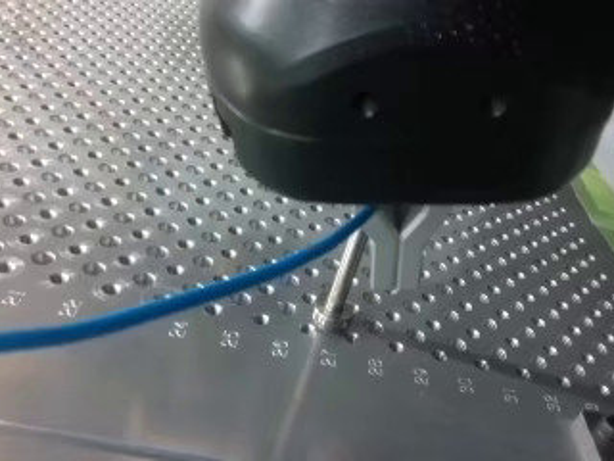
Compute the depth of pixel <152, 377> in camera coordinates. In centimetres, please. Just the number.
20.7
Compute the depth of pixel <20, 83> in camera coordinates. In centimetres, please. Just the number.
36.7
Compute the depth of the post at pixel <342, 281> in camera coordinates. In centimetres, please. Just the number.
24.0
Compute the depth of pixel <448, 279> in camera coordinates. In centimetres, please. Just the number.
30.3
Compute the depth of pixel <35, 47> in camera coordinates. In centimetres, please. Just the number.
41.7
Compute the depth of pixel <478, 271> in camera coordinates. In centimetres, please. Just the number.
31.7
